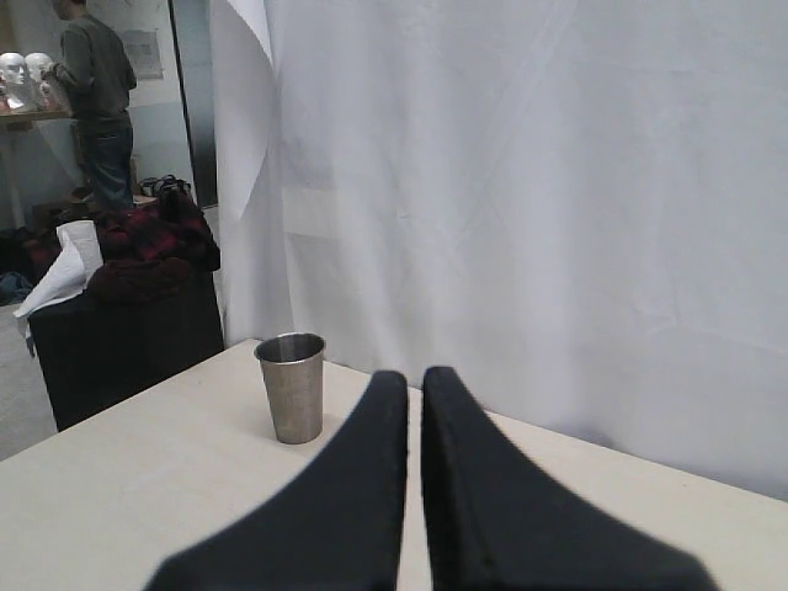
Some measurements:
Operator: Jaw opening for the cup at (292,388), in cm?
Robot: The real-world width of the cup at (292,388) is close to 7.1cm.
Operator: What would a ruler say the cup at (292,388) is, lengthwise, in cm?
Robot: The object referred to as the cup at (292,388) is roughly 14.8cm long.
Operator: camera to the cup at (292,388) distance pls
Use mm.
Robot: Relative to the camera, the cup at (292,388) sits at a depth of 777mm.
